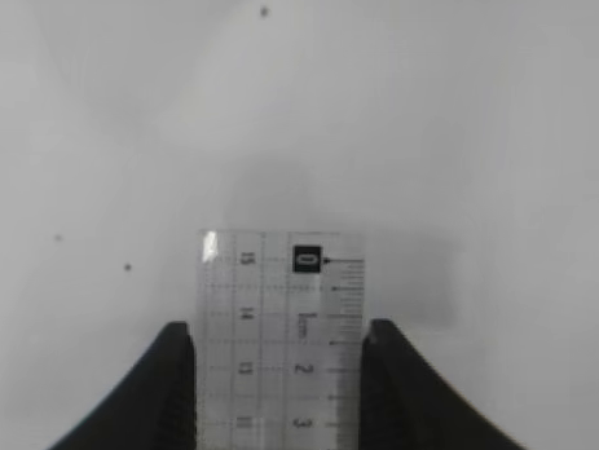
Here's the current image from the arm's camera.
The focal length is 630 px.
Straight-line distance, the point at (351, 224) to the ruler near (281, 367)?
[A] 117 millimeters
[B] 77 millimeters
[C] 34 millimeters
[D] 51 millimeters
C
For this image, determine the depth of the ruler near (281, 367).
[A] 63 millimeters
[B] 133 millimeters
B
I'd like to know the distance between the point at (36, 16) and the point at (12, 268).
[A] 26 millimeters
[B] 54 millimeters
B
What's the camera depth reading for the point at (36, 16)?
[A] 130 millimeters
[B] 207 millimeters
A
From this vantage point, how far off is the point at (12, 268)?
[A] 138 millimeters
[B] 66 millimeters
A
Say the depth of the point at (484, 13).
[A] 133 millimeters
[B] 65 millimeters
A
